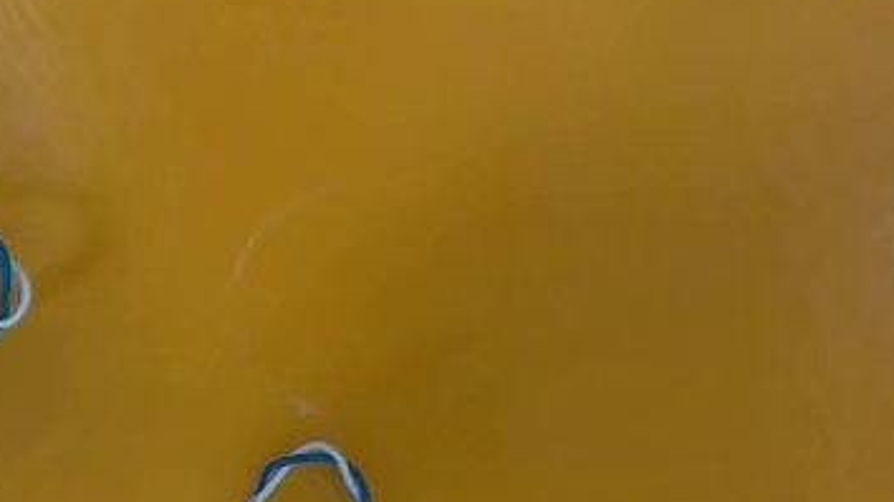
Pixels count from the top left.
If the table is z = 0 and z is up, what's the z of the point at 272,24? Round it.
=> 0 cm
